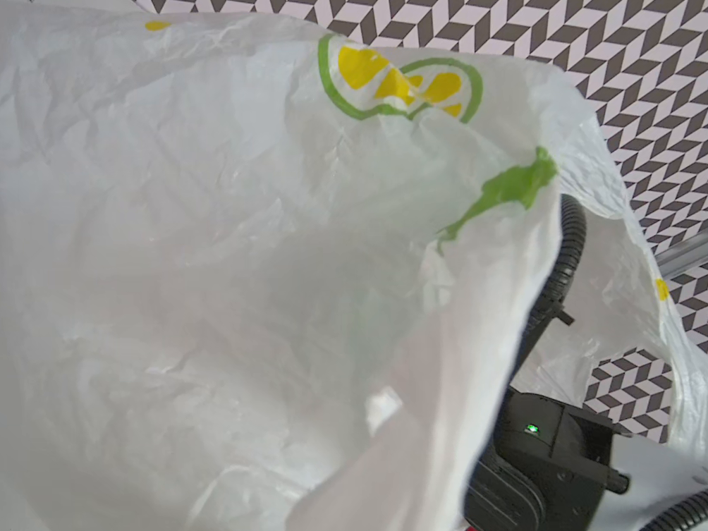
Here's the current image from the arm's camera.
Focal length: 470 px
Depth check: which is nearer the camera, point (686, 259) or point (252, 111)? point (252, 111)
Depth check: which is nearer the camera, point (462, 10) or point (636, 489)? point (636, 489)
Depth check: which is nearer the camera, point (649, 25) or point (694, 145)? point (649, 25)
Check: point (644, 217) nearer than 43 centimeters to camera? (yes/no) No
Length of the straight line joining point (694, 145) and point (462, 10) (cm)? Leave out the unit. 39.8
